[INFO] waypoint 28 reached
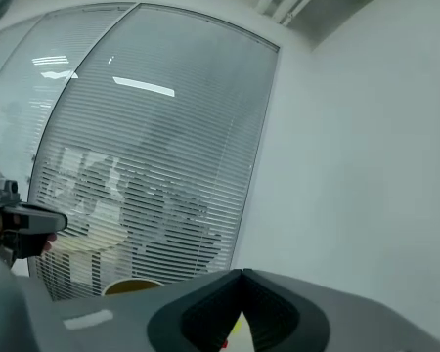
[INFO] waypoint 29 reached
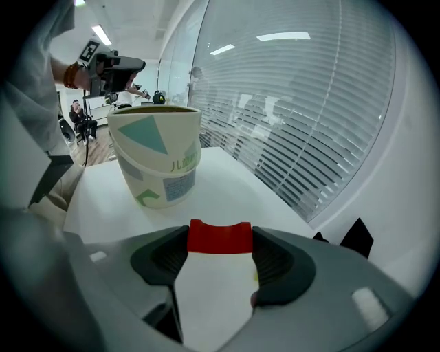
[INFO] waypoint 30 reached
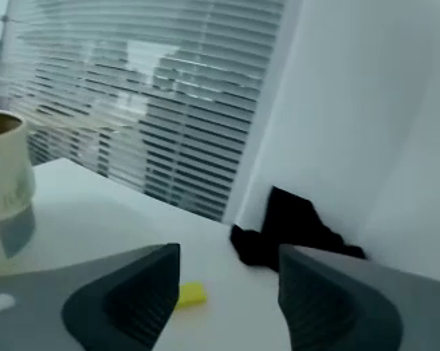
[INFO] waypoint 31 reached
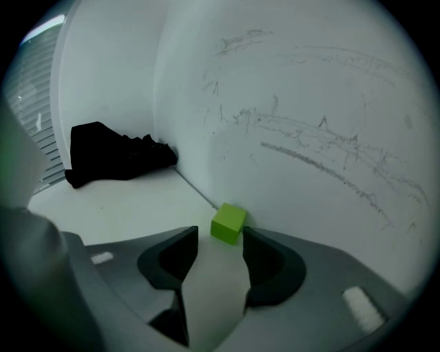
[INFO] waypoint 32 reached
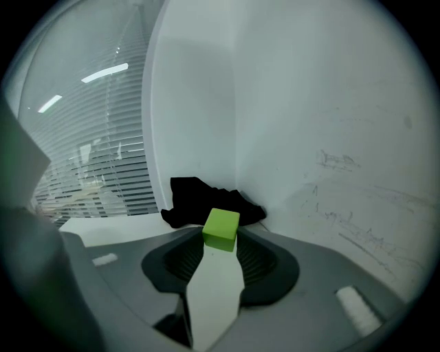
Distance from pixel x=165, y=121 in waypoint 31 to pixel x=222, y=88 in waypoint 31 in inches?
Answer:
Around 7.0 inches, point to point.
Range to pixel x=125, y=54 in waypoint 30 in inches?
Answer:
It's 17.3 inches away.
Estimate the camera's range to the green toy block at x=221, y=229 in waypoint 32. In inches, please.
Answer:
Maybe 4.1 inches.
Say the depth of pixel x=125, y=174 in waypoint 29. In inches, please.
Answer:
5.8 inches or so.
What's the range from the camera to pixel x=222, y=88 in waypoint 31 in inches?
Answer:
About 3.3 inches from the camera.
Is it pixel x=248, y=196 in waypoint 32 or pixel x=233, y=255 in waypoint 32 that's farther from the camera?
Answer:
Pixel x=248, y=196 in waypoint 32, I'd say.
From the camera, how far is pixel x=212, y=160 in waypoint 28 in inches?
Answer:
The depth is 28.9 inches.
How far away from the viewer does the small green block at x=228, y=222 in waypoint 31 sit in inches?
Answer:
Estimated at 3.7 inches.
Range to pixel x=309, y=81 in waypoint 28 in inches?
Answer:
Roughly 27.5 inches.
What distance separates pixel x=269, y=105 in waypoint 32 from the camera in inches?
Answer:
I'd say 7.3 inches.
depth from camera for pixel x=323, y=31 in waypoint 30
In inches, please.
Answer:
I'd estimate 11.0 inches.
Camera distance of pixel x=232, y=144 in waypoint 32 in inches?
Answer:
The camera is 13.6 inches from pixel x=232, y=144 in waypoint 32.
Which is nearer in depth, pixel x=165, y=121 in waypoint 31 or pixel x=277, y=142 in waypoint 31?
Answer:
Pixel x=277, y=142 in waypoint 31 is closest.
